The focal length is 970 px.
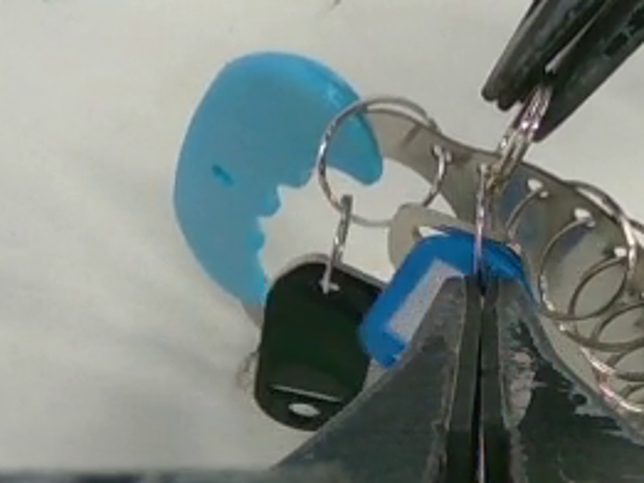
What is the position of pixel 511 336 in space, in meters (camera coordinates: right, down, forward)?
(0.023, 0.011, 0.115)

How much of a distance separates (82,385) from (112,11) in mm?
145

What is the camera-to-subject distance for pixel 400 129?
0.551 ft

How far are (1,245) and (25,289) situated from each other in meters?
0.017

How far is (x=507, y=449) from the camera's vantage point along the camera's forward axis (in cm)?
8.3

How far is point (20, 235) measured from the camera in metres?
0.321

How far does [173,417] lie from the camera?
29.7cm

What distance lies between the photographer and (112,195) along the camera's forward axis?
33.2 centimetres

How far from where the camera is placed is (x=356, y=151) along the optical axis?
17.3 centimetres

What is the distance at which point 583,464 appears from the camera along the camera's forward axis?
7.9 centimetres

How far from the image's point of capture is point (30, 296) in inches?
12.26

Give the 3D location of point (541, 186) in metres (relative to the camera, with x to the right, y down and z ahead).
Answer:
(0.034, -0.009, 0.148)

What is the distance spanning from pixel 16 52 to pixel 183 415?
0.478 feet

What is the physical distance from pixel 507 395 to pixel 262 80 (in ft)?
0.322

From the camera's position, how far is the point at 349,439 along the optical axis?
88 millimetres

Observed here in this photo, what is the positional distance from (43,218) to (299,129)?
168 mm

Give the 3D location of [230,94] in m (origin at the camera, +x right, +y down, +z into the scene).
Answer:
(-0.017, -0.028, 0.189)

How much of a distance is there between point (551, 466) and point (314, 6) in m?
0.325
